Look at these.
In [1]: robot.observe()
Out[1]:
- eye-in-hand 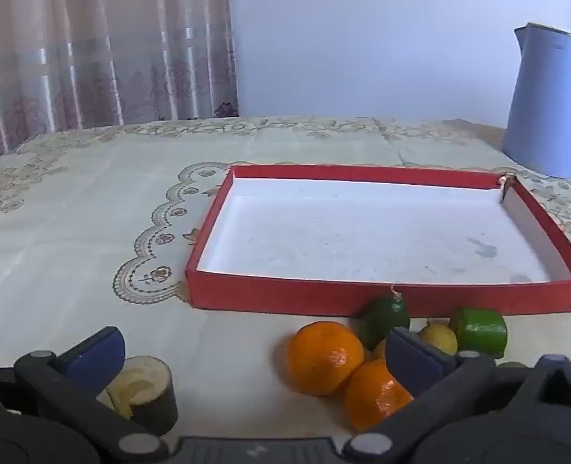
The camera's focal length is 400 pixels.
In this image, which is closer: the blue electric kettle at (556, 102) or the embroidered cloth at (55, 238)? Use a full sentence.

In the depth comparison of the blue electric kettle at (556, 102) and the embroidered cloth at (55, 238), the closer one is the embroidered cloth.

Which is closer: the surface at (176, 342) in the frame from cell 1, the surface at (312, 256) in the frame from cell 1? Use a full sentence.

Comparing the surface at (176, 342) in the frame from cell 1 and the surface at (312, 256) in the frame from cell 1, the smaller distance from the camera belongs to the surface at (176, 342) in the frame from cell 1.

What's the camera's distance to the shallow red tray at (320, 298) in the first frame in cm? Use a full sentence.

Looking through the camera, the shallow red tray at (320, 298) in the first frame is about 25.9 centimetres away.

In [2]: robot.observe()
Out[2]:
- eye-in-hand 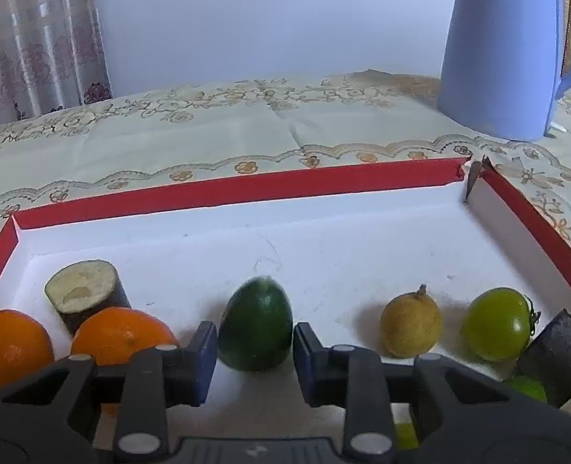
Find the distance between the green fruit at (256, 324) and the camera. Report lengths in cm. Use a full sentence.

From the viewpoint of this photo, the green fruit at (256, 324) is 14.3 centimetres away.

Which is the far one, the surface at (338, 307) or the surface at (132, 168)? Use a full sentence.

From the camera's viewpoint, the farther of the surface at (338, 307) and the surface at (132, 168) is the surface at (132, 168).

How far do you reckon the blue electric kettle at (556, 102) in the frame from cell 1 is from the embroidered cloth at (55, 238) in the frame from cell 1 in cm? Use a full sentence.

Going straight from the blue electric kettle at (556, 102) in the frame from cell 1 to the embroidered cloth at (55, 238) in the frame from cell 1 covers 68.7 centimetres.

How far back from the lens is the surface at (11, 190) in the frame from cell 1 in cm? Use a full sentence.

The distance from the camera to the surface at (11, 190) in the frame from cell 1 is 46.8 centimetres.

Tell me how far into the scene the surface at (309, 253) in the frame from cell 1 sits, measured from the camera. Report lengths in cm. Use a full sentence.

The camera sees the surface at (309, 253) in the frame from cell 1 at a depth of 33.6 centimetres.

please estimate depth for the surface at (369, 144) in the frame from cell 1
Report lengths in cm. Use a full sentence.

Seen from the camera, the surface at (369, 144) in the frame from cell 1 lies at a depth of 58.6 centimetres.

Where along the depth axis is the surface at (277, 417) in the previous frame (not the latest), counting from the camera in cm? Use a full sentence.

The estimated depth of the surface at (277, 417) in the previous frame (not the latest) from the camera is 20.1 centimetres.

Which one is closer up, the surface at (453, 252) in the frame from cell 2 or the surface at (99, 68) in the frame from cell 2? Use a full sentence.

Checking the surface at (453, 252) in the frame from cell 2 against the surface at (99, 68) in the frame from cell 2, the one with less depth is the surface at (453, 252) in the frame from cell 2.

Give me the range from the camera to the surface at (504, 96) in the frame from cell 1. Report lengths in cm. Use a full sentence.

The camera sees the surface at (504, 96) in the frame from cell 1 at a depth of 104.6 centimetres.

